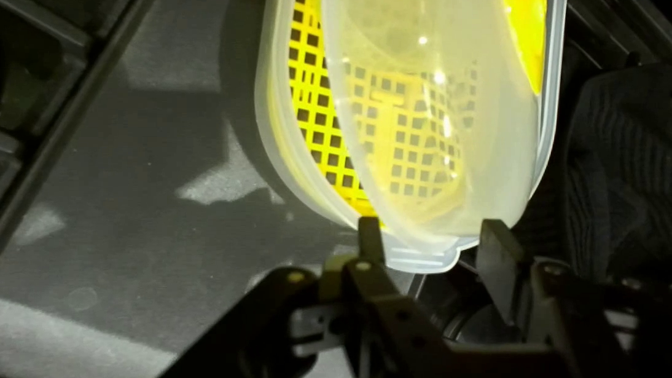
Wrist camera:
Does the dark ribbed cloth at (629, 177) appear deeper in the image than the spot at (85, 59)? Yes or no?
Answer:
yes
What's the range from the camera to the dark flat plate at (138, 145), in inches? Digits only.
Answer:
9.4
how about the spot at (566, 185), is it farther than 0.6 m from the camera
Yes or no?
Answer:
no
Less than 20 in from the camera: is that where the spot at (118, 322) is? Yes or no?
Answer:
yes
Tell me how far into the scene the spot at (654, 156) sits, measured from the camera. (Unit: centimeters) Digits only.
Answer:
34.8
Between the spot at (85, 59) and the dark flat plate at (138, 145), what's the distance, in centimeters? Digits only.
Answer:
4.9
